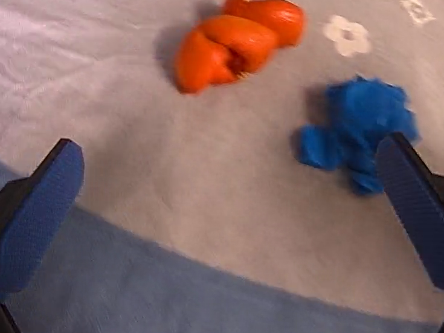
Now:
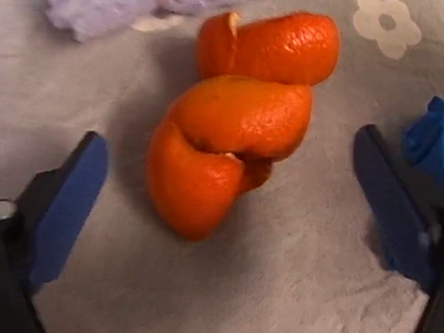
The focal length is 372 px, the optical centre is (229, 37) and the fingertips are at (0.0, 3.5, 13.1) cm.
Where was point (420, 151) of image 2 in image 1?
[334, 94]
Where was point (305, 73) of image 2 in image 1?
[278, 32]
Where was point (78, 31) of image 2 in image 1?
out of view
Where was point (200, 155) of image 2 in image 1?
[210, 42]
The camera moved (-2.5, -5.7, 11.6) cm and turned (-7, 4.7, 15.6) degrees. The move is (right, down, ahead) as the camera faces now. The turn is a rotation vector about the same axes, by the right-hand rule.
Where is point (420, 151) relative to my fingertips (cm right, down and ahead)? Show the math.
Same point in image 1: (334, 94)
Lens distortion: too large to triangulate
Depth by eye: about 13.7 cm
Right of the camera: about 8.0 cm
Down from the camera: about 4.8 cm
Offset = (right, down, depth) - fingertips = (8.0, 4.8, 13.7) - (0.0, 3.5, 13.1) = (8.0, 1.3, 0.6) cm
Between the fingers? no
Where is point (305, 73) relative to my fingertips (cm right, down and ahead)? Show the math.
Same point in image 1: (278, 32)
Lens distortion: small
Corrected for the turn = (278, 32) rotated by (7, -4.7, -15.6) degrees = (239, -22)
Disparity in y = -22 - 73 = -95 px
Pixels from centre = -22 - 37 = -59 px
Depth = (focal length * move down - pixels from centre * move ahead) / disparity = (372 * (-5.7) - (-59) * 11.6) / (-95) = (-2120.4 - (-684.4)) / (-95) = -1436 / (-95) = 15.1 cm
Right of the camera = (x - centre x) * depth / focal length = (305 - 229) * 15.1 / 372 = 3.1 cm
Down from the camera = (y - centre y) * depth / focal length = (73 - 37) * 15.1 / 372 = 1.5 cm
Offset = (right, down, depth) - fingertips = (3.1, 1.5, 15.1) - (0.0, 3.5, 13.1) = (3.1, -2.0, 2.0) cm
Between the fingers? no
